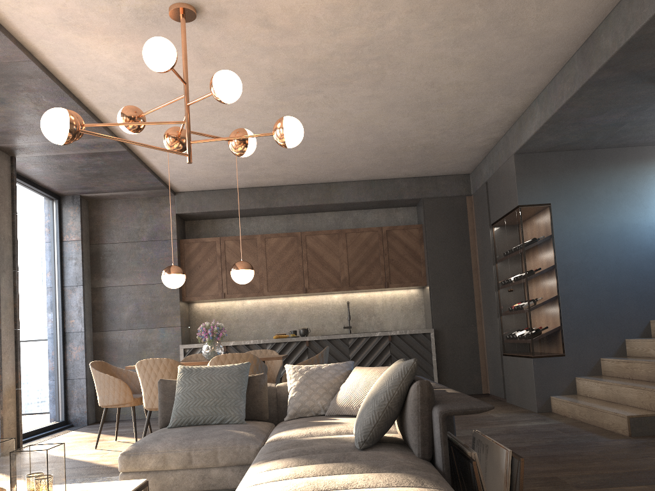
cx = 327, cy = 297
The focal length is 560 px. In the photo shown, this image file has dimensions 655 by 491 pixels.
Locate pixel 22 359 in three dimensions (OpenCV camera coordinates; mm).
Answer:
(-3423, 701, 6344)

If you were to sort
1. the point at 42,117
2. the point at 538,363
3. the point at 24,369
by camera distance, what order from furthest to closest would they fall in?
the point at 24,369 > the point at 538,363 > the point at 42,117

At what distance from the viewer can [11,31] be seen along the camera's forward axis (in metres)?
3.72

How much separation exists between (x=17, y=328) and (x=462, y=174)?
579 cm

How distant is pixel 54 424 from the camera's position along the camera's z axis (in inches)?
271

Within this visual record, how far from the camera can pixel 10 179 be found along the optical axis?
5.84 m

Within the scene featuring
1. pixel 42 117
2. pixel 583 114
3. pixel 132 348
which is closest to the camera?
pixel 42 117

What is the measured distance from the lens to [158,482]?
325 cm

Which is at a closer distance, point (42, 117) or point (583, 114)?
point (42, 117)

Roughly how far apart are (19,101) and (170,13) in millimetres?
1879

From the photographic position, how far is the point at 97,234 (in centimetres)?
773

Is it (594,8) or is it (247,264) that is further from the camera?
(247,264)

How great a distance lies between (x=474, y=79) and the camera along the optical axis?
4.88 m

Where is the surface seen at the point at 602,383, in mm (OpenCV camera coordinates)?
(2588, 811, 5322)

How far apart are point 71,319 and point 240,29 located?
16.0ft

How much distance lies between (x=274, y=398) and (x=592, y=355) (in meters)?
3.63

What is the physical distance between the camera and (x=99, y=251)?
7716 mm

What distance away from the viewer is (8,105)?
4.69m

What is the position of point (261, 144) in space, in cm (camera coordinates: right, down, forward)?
(-71, -166, 613)

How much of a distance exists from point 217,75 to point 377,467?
2375mm

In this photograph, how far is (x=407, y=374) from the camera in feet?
8.75

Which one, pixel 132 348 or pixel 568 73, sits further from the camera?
pixel 132 348

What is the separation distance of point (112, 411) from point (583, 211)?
248 inches
